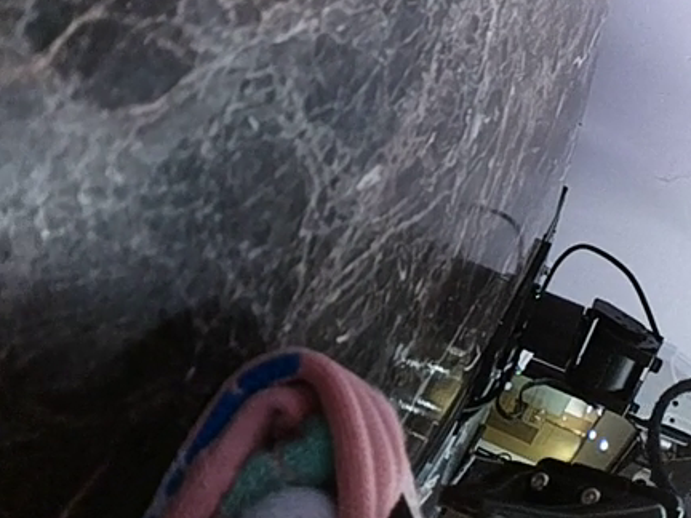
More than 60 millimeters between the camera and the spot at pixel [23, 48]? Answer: no
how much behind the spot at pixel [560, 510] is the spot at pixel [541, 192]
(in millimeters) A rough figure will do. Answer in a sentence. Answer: In this image, the spot at pixel [541, 192] is behind the spot at pixel [560, 510] by roughly 234 millimeters.
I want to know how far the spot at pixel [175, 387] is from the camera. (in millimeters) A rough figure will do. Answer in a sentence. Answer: As far as I can tell, the spot at pixel [175, 387] is 75 millimeters from the camera.
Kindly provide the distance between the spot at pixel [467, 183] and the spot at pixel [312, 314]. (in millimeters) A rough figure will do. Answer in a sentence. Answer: The distance separating the spot at pixel [467, 183] and the spot at pixel [312, 314] is roughly 93 millimeters.
